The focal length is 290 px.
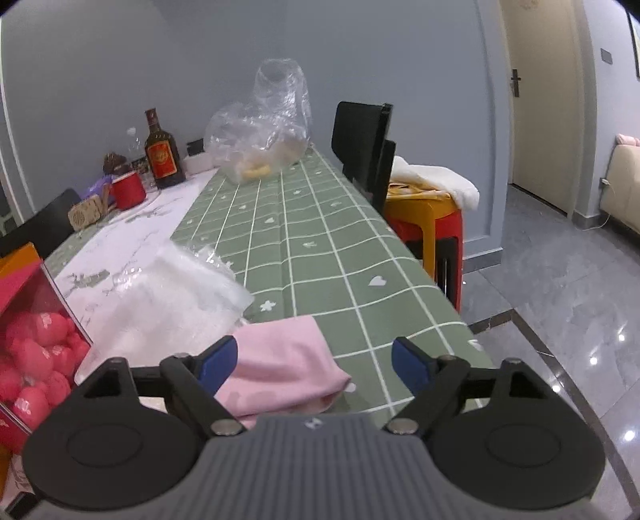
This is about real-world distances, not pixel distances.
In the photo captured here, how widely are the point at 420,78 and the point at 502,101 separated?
41.9 cm

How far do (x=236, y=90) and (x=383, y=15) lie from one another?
1.902 feet

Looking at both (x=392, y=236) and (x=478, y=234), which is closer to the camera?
(x=392, y=236)

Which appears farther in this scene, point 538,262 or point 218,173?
point 538,262

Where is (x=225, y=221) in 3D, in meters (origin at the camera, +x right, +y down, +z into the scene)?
(-0.140, -0.076, 0.459)

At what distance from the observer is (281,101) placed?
2.393ft

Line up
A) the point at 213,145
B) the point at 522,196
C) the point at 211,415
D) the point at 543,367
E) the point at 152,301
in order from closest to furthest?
the point at 211,415
the point at 152,301
the point at 213,145
the point at 543,367
the point at 522,196

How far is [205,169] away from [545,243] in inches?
74.15

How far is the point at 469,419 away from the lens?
0.055 m

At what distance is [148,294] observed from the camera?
0.205 meters

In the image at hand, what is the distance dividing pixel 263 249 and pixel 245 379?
0.215 metres

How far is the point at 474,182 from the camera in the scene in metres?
1.146

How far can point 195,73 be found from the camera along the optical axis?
76.9 cm

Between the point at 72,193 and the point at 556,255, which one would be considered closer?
the point at 72,193

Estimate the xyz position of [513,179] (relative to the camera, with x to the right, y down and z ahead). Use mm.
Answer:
(1834, -832, 2235)

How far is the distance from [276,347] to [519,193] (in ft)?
8.828

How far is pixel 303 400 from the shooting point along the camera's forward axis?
14.2 centimetres

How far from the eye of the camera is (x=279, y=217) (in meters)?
0.426

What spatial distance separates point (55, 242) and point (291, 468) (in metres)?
0.961

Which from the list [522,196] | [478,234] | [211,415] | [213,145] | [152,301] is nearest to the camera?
[211,415]

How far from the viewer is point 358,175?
0.563 m

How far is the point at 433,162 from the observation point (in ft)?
3.524

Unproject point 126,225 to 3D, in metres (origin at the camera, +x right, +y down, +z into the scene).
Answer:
(-0.420, -0.099, 0.577)
